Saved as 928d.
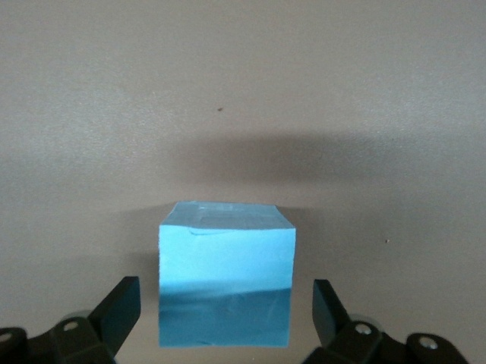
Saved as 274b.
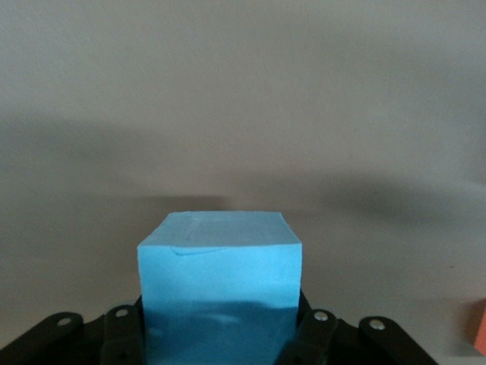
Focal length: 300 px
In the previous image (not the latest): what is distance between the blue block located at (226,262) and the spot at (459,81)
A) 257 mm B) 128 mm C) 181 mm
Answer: C
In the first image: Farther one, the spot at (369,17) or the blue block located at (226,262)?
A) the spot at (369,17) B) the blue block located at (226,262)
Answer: A
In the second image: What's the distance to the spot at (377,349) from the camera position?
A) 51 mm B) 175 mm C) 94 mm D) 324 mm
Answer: C
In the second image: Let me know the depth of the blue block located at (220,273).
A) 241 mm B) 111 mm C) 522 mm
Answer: B
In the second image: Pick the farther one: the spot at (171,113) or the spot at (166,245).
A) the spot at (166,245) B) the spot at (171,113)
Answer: B
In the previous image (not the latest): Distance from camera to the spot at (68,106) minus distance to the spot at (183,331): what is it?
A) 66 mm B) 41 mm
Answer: B
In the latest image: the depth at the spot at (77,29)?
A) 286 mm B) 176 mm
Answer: B
